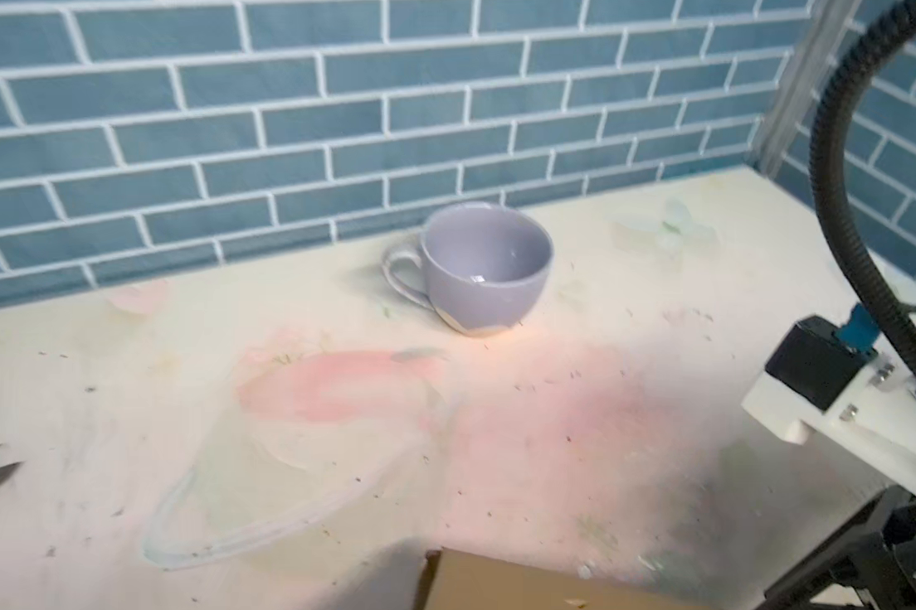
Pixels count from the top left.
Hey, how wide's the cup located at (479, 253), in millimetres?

Around 122 millimetres

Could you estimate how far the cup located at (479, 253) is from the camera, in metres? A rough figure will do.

Around 0.54 metres

